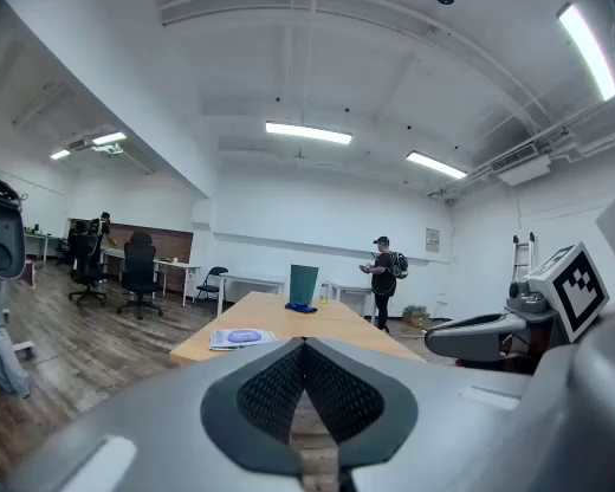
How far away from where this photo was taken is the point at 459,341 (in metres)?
0.128

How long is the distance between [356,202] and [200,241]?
3.445 metres

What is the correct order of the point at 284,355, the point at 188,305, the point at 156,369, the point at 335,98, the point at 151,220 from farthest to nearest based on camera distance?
the point at 151,220, the point at 188,305, the point at 335,98, the point at 156,369, the point at 284,355

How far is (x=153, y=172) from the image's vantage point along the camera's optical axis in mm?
3396

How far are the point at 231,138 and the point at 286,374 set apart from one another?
4.073m

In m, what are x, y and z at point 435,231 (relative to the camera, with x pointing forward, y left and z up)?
(3.950, -3.235, 0.385)

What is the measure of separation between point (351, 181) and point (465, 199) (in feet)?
10.034

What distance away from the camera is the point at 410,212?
391.8 centimetres

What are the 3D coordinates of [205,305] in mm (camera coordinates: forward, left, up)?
(3079, 1994, -1164)

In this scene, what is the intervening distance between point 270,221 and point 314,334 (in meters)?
3.098

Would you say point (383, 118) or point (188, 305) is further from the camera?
point (188, 305)

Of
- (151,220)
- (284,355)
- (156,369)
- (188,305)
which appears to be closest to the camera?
(284,355)

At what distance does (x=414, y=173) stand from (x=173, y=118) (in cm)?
460.0

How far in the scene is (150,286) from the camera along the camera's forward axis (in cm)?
206.2

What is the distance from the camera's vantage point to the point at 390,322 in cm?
357.1

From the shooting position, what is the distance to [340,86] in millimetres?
2024

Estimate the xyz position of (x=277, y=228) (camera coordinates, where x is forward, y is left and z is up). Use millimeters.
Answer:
(3583, 614, 353)

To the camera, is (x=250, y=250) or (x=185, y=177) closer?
(x=185, y=177)

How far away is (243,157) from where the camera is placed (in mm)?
3542

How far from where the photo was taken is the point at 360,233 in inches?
146.80

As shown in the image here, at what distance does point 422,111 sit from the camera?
6.923 feet

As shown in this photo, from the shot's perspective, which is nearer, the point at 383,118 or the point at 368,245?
the point at 383,118

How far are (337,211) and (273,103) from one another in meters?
2.350
